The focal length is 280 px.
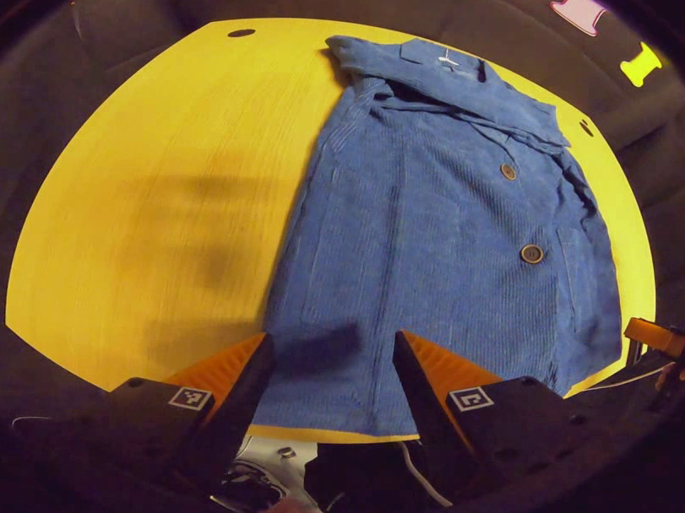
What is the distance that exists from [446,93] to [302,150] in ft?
0.72

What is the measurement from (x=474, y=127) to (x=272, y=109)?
250 mm

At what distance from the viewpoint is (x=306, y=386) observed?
0.17 m

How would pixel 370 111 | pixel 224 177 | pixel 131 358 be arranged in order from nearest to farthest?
1. pixel 131 358
2. pixel 224 177
3. pixel 370 111

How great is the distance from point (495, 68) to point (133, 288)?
0.78m

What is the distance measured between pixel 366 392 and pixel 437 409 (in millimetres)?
104

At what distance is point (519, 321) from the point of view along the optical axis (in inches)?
7.46

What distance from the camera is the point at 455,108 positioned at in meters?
0.28

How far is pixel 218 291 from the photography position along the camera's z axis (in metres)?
0.18

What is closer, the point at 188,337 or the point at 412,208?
the point at 188,337

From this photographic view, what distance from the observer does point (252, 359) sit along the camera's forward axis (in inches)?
4.63

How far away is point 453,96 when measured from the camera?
0.27 meters

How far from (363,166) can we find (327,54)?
0.28 m

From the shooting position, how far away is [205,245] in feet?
0.63

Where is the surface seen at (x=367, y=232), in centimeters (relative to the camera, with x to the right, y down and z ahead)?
(2.0, -2.1, 21.2)

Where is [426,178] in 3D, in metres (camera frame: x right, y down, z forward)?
(0.079, -0.083, 0.235)

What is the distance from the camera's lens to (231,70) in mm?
273

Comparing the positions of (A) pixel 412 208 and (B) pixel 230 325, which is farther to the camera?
(A) pixel 412 208

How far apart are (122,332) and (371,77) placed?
0.40m

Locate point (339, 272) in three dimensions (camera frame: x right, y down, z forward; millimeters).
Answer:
(-2, 14, 198)

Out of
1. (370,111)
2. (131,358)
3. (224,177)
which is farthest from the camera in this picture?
(370,111)

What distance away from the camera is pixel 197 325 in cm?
17.3
